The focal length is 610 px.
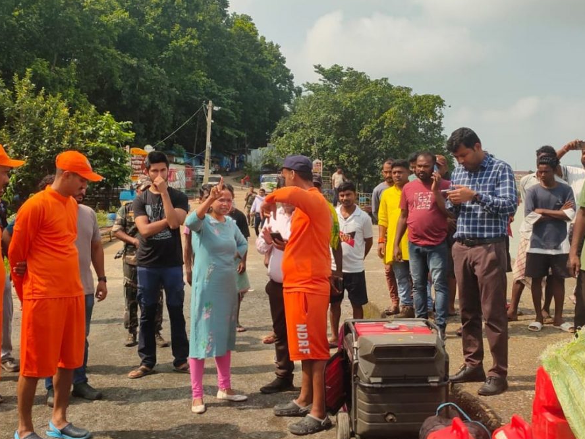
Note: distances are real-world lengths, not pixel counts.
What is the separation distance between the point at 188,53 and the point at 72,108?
21.4 meters

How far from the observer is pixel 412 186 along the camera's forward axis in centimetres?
667

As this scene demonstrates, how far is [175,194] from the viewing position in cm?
608

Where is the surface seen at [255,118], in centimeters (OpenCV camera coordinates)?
(-413, -1114, 6747)

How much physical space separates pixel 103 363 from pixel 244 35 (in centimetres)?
6792

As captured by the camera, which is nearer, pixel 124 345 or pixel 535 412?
pixel 535 412

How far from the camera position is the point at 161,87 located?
50.5 meters

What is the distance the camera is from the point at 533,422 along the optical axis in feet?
9.26

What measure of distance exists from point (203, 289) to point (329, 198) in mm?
27538

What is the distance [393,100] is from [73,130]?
26466 millimetres

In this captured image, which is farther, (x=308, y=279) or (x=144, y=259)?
(x=144, y=259)

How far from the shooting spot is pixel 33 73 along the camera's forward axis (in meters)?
36.4

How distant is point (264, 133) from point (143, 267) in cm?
6610

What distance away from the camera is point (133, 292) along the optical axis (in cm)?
711

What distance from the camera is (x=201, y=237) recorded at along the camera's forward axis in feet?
17.5

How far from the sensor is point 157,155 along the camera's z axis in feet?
18.9

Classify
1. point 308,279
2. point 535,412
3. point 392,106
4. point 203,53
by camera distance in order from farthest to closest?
1. point 203,53
2. point 392,106
3. point 308,279
4. point 535,412

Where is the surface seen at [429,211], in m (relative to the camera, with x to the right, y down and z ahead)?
(1.44, -0.09, 6.39)

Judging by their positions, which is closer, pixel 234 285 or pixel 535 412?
pixel 535 412

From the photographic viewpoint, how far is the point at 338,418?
13.8ft

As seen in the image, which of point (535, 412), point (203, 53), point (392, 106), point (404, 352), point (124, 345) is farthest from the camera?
point (203, 53)

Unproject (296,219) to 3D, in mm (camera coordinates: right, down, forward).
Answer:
(33, 3, 4762)

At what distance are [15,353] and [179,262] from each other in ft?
7.98
